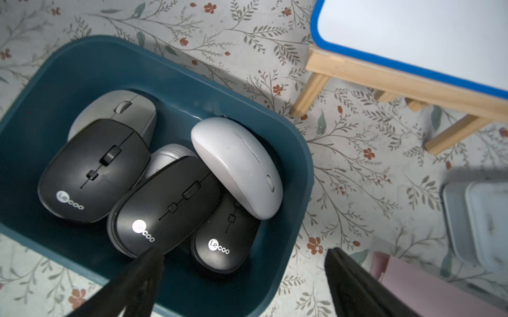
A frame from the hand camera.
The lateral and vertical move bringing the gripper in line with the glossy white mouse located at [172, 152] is 3 inches to the left and 0 inches up.
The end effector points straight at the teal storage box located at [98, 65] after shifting 6 inches to the left and 3 inches up.
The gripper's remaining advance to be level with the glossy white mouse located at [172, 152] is 4 inches.
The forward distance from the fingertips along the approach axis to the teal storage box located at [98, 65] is 5 inches.
